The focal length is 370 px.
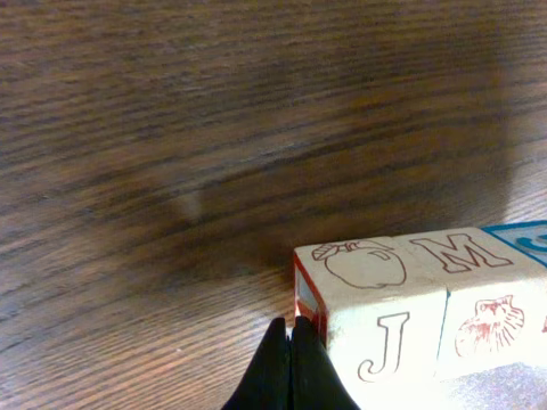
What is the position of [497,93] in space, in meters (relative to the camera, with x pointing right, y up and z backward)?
(0.077, 0.038, -0.123)

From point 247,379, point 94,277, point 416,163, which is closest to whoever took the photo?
point 247,379

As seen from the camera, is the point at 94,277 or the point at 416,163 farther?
the point at 416,163

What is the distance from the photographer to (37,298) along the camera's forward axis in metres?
0.08

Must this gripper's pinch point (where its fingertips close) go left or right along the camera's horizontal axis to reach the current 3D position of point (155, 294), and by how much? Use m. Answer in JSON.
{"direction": "left", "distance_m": 0.034}

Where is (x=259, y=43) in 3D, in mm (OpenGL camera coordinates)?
(-3, 37, -86)

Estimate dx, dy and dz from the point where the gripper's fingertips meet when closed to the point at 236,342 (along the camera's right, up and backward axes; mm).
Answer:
(-15, -7, -14)

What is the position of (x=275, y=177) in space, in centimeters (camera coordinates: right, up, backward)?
(0.1, 0.7, -9.8)

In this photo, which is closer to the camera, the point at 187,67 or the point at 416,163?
the point at 187,67

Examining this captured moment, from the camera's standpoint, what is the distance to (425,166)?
11.9 centimetres

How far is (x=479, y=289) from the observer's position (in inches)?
3.47

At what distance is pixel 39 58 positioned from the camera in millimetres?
71

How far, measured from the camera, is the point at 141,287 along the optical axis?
0.09 m

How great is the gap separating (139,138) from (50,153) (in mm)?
17

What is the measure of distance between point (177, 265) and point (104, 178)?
0.091 feet

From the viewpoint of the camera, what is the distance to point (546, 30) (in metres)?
0.12

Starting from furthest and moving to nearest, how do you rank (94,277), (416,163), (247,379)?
(416,163) > (94,277) > (247,379)

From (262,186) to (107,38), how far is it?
47 mm

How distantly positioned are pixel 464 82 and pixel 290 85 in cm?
6.2

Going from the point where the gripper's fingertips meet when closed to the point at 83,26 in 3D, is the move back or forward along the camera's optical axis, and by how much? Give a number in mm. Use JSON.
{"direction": "back", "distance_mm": 23}

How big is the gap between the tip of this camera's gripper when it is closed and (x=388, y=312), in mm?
26

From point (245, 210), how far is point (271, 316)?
0.04 m

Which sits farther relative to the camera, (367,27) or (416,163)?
(416,163)

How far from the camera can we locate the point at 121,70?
0.08 m

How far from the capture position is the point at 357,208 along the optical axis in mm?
113

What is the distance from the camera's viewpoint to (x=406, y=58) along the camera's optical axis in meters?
0.10

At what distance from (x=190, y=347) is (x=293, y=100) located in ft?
0.24
